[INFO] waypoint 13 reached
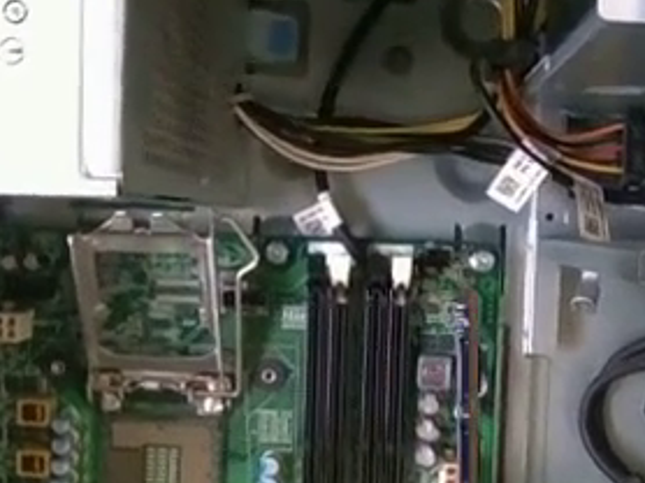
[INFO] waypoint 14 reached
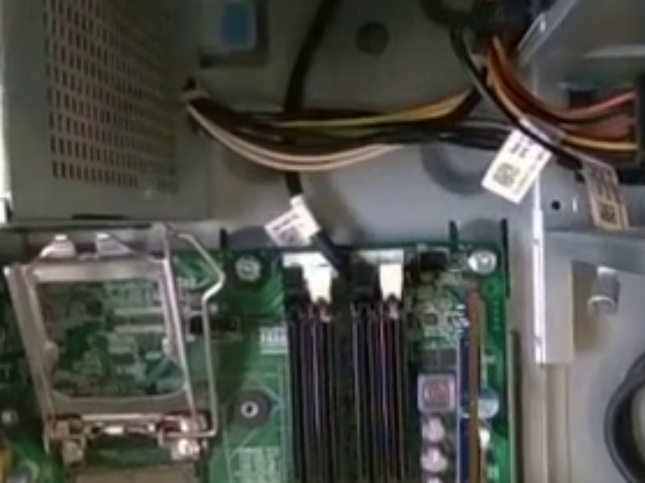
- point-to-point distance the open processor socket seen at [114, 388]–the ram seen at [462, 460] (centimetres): 11.0
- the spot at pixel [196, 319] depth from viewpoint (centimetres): 27.8
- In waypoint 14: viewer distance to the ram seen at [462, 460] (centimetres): 27.5
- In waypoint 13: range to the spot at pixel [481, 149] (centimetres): 31.9
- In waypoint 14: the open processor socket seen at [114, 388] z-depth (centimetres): 28.9
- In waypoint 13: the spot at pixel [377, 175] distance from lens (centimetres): 33.3
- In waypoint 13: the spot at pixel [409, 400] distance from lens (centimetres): 32.0
